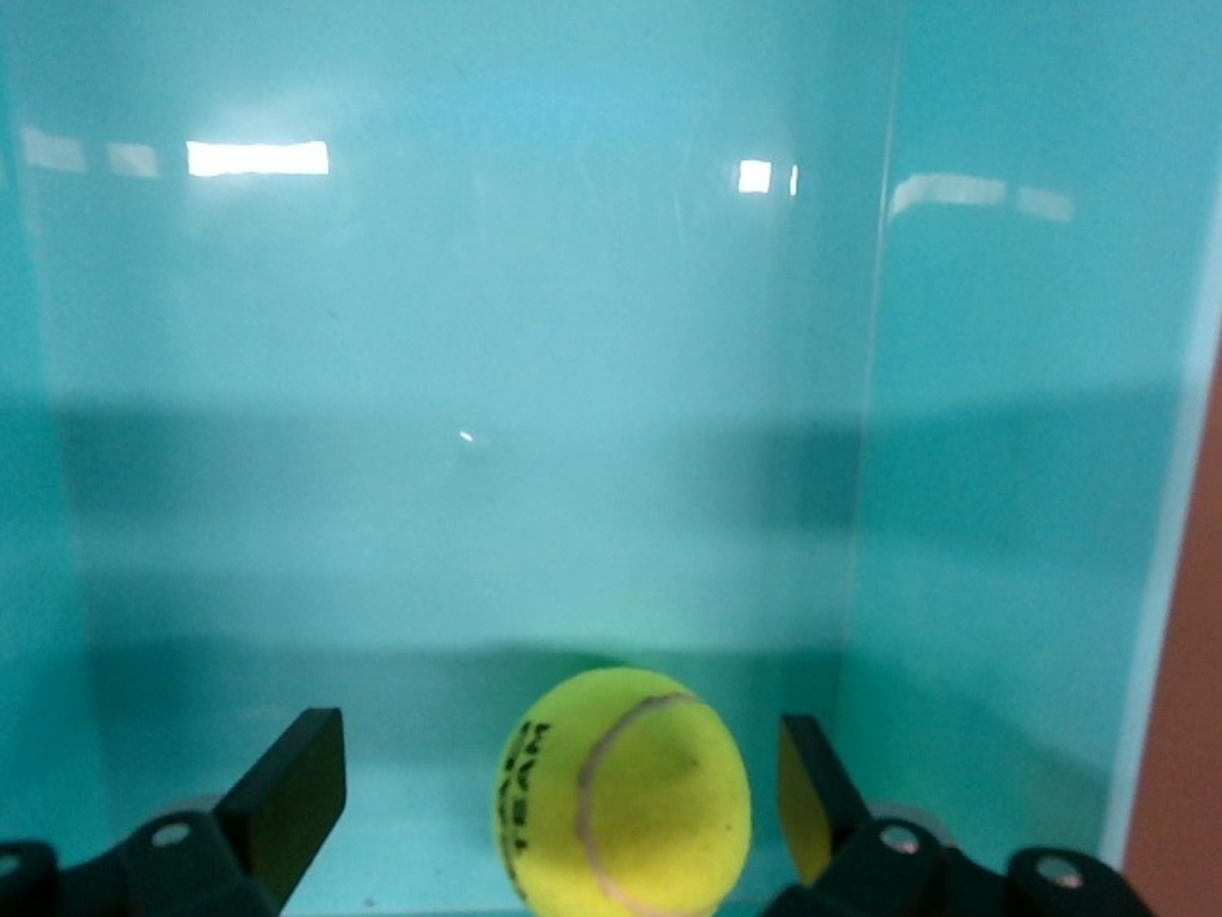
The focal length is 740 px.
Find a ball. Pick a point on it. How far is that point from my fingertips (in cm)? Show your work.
Where the fingertips would meet: at (567, 730), depth ~ 16.4 cm
Ball: at (619, 788), depth ~ 16.5 cm
Ahead = object depth - fingertip depth = 16.5 - 16.4 = 0.1 cm
Right of the fingertips ~ 1.2 cm
Down from the fingertips ~ 1.4 cm
Straight-line distance = sqrt(ahead**2 + right**2 + down**2) = sqrt(0.1**2 + 1.2**2 + 1.4**2) = 1.8 cm
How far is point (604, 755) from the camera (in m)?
0.169
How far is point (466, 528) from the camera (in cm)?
20.2
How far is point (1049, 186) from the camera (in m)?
0.144
